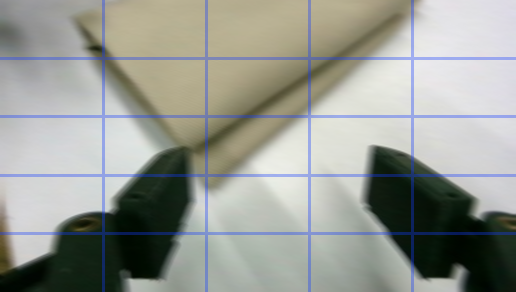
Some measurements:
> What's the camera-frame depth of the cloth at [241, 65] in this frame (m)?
0.139
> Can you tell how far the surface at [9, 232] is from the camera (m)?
0.118
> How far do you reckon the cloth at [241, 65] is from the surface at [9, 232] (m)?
0.131
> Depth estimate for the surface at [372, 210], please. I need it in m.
0.089
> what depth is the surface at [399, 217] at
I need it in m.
0.076
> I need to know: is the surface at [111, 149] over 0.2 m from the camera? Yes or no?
No
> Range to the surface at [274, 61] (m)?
0.141
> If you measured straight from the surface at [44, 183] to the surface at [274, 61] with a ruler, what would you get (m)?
0.130
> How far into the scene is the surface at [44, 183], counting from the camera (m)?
0.131
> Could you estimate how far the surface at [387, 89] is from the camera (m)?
0.150
